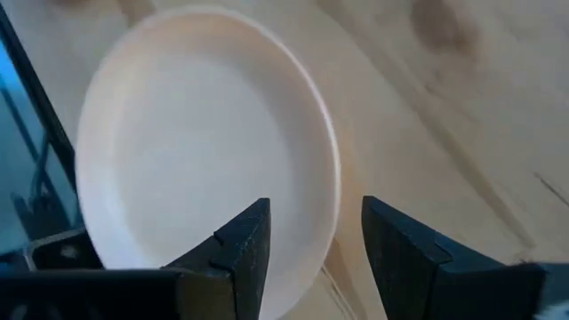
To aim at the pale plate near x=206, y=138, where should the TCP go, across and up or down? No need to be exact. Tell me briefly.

Go 6 cm left and 1 cm up.

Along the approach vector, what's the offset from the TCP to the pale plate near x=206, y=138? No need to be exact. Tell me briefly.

Something like 8 cm.

